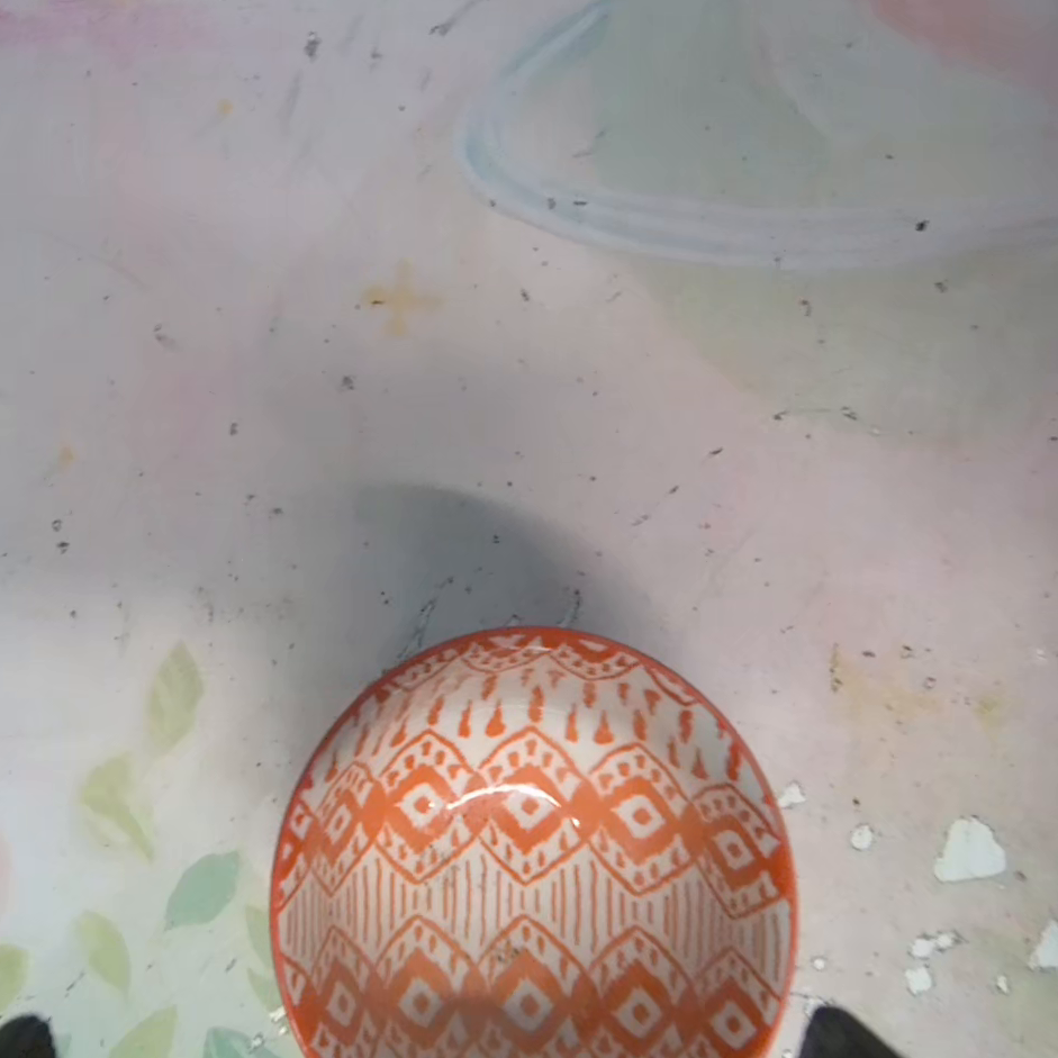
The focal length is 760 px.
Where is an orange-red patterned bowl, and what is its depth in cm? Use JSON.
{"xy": [534, 861], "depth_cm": 19.6}
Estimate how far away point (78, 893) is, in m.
0.225
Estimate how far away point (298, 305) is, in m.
0.239
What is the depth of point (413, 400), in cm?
23.6
